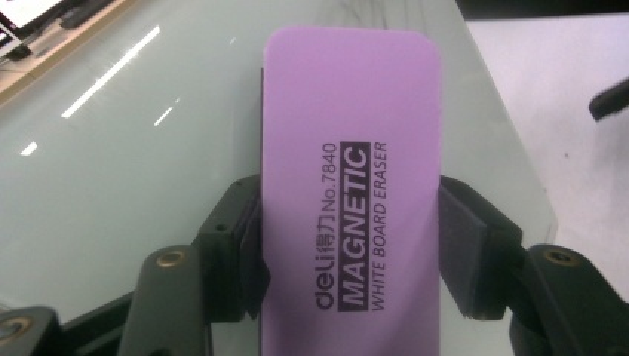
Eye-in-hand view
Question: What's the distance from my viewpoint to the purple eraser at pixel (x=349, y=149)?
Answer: 84 millimeters

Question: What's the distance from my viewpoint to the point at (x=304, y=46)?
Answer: 85 millimeters

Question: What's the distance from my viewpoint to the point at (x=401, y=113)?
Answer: 86 millimeters

